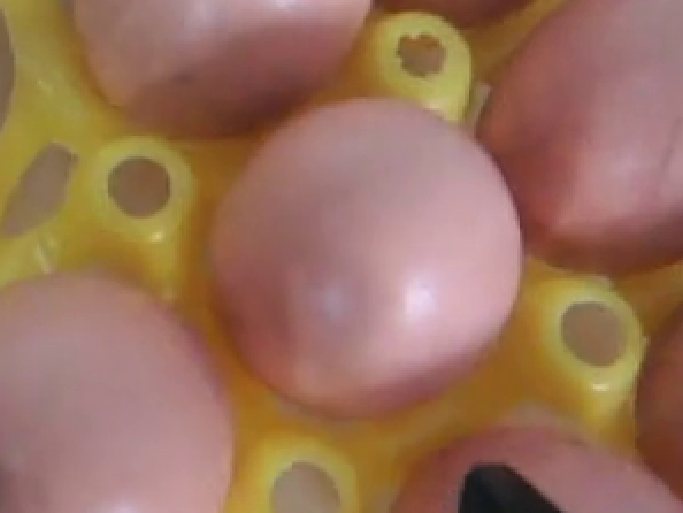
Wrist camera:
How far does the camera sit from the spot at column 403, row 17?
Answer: about 16.9 cm
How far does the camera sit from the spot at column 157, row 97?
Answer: about 15.6 cm
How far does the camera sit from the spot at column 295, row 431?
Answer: about 15.1 cm
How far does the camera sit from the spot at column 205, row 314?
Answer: about 15.4 cm
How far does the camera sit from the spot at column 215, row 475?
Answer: about 13.4 cm
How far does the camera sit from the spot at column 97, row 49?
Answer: about 15.6 cm
